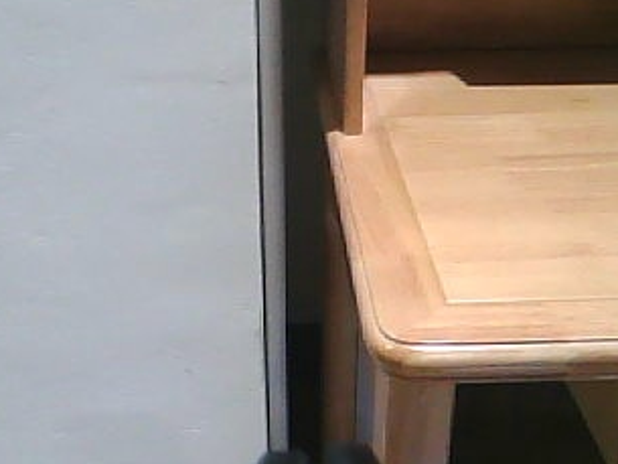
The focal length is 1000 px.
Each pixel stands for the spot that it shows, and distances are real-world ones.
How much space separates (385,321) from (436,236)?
10.5 cm

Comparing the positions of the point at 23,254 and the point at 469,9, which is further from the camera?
the point at 469,9

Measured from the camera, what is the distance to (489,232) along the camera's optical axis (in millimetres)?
626

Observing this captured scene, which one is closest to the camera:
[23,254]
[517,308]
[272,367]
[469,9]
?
[517,308]

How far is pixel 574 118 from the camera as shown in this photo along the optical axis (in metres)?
0.801

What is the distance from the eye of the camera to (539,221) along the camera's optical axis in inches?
25.09

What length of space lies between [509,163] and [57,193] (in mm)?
343

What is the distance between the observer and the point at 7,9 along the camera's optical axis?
71.3cm

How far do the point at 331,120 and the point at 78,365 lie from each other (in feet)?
0.975

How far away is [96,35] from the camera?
0.726 m

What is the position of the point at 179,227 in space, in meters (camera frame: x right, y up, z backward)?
(-0.103, 0.003, -0.797)

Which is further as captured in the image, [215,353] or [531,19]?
[531,19]

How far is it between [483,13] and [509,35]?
0.114ft

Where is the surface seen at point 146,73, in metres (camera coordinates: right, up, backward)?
(-0.118, 0.116, -0.741)

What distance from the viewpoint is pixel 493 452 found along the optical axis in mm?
1575

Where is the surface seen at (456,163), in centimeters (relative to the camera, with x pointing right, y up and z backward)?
(10.7, 4.9, -72.5)

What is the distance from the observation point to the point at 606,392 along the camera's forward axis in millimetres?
584

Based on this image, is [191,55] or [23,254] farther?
[23,254]

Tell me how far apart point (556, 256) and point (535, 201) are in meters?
0.076

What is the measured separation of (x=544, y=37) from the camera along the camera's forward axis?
0.976m

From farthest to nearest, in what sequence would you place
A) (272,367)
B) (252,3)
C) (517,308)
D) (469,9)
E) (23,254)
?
(469,9) → (272,367) → (23,254) → (252,3) → (517,308)

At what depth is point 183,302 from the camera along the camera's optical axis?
32.57 inches

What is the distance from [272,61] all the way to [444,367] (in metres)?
0.324
